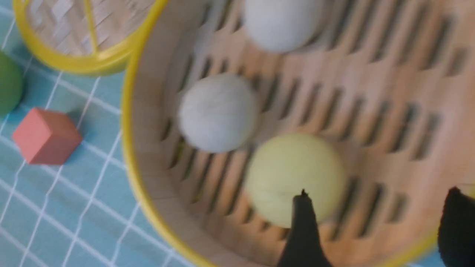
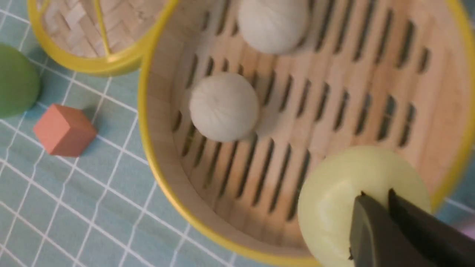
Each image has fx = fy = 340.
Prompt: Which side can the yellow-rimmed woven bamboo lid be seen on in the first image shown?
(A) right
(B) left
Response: B

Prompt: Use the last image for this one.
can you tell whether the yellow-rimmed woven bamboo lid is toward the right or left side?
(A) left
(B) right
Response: A

